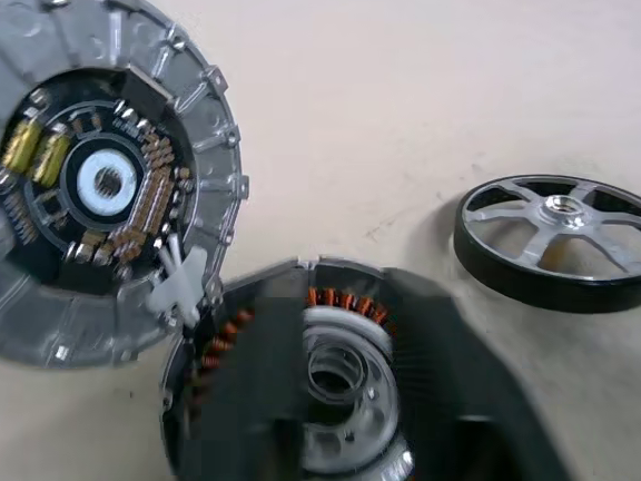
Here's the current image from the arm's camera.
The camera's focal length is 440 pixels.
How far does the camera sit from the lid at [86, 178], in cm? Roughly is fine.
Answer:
11 centimeters
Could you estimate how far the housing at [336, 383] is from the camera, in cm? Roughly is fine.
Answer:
13 centimeters
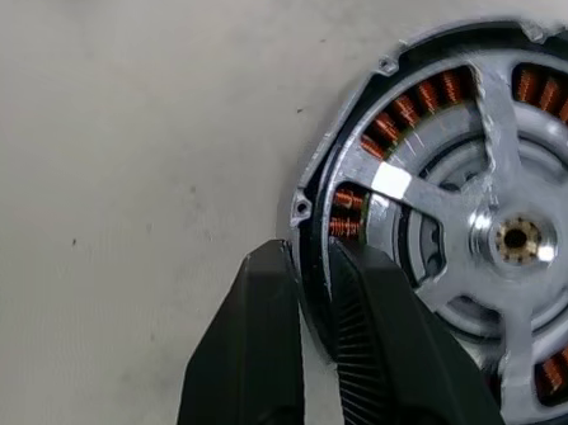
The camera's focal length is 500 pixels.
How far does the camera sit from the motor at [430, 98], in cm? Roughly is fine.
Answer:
11 centimeters
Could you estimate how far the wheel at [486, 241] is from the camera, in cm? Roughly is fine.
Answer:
11 centimeters
